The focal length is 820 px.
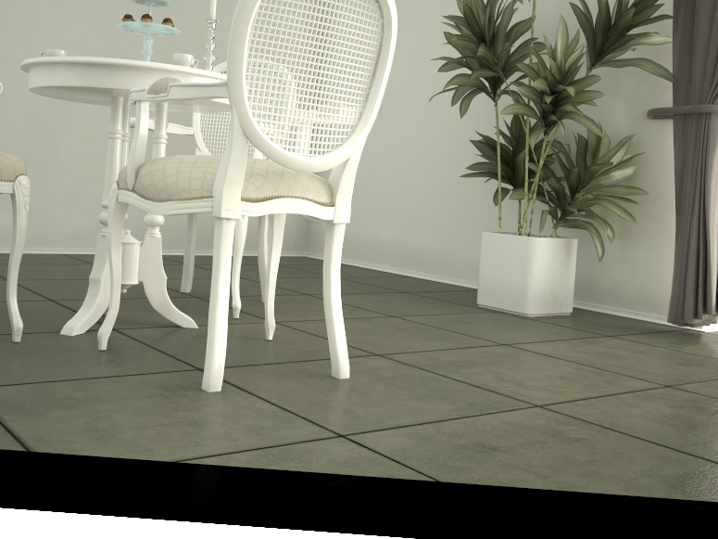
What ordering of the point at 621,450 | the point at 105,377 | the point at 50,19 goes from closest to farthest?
the point at 621,450, the point at 105,377, the point at 50,19

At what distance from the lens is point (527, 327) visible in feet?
11.1

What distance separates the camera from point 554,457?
1683mm

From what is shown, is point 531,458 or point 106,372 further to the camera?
point 106,372

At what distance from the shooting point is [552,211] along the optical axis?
3774mm

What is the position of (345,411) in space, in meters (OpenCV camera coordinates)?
(-0.03, 0.32, 1.89)

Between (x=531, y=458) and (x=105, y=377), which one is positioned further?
(x=105, y=377)

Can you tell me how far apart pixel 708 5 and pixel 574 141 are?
3.24 feet

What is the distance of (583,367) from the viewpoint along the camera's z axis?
2.63 metres

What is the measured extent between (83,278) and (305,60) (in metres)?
2.24

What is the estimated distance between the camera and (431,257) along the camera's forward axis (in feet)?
16.4

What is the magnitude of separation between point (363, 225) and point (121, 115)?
3.05 metres

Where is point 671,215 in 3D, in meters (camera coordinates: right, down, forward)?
(1.42, -0.25, 3.79)

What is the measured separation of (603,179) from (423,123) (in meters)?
1.49

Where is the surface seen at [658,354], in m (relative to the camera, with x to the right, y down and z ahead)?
(1.05, 0.30, 2.98)

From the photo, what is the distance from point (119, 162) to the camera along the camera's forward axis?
8.45ft

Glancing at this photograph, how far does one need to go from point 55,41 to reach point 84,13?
0.26m

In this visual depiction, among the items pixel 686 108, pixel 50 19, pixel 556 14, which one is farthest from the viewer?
pixel 50 19

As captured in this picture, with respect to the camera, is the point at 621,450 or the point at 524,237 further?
the point at 524,237

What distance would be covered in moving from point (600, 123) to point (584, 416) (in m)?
2.39

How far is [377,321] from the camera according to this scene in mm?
3225

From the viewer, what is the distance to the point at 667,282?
3817 mm

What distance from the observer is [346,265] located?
549 centimetres
